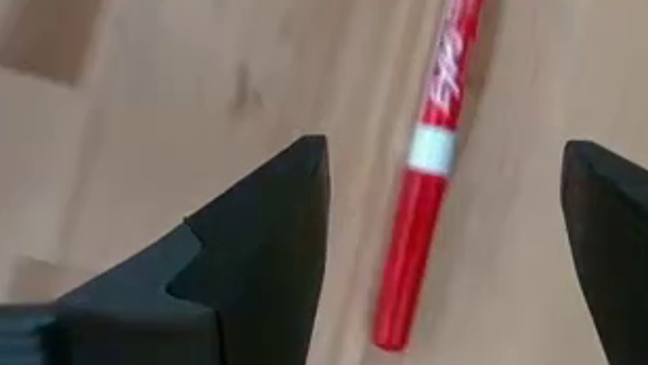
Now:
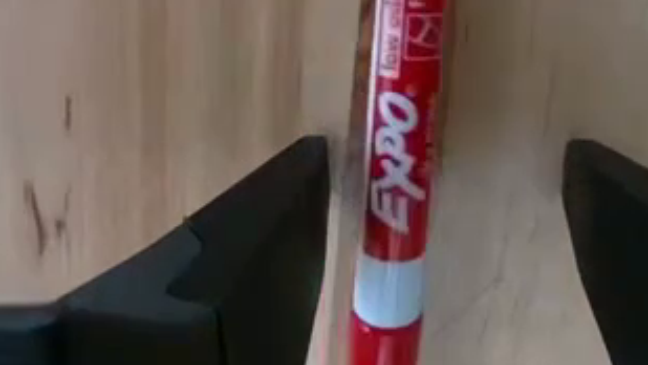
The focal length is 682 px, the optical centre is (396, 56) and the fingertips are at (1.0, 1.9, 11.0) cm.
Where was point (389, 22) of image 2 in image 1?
out of view
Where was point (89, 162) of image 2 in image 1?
[287, 57]
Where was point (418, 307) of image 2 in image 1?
[449, 168]
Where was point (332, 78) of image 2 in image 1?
[435, 20]
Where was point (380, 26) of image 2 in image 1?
out of view
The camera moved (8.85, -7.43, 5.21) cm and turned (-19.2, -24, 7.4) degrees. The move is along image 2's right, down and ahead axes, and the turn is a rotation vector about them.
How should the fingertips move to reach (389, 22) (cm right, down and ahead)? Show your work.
In image 1: out of view, so can't triangulate
Depth ≈ 9.1 cm
Right of the camera = (x - centre x) × depth / focal length = (389 - 396) × 9.1 / 682 = -0.1 cm
Down from the camera = (y - centre y) × depth / focal length = (22 - 56) × 9.1 / 682 = -0.5 cm
From the fingertips = (right, down, depth) - fingertips = (-0.1, -0.5, 9.1) - (1.0, 1.9, 11.0) = (-1.1, -2.4, -1.9) cm
Would closing now pinch that exact spot? no
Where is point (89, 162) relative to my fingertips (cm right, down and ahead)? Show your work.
In image 1: (287, 57)
Lens distortion: small
Corrected for the turn = (287, 57) rotated by (19.2, 24, -7.4) degrees = (567, -190)
Parallax in x = 567 - 89 = 478 px
Pixels from centre = 567 - 396 = 171 px
Depth = (focal length × move right - pixels from centre × move ahead) / parallax = (682 × 8.85 - 171 × 5.21) / 478 = (6035.7 - 890.91) / 478 = 5144.79 / 478 = 10.8 cm
Right of the camera = (x - centre x) × depth / focal length = (89 - 396) × 10.8 / 682 = -4.9 cm
Down from the camera = (y - centre y) × depth / focal length = (162 - 56) × 10.8 / 682 = 1.7 cm
From the fingertips = (right, down, depth) - fingertips = (-4.9, 1.7, 10.8) - (1.0, 1.9, 11.0) = (-5.9, -0.2, -0.2) cm
Would closing now pinch that exact spot? no
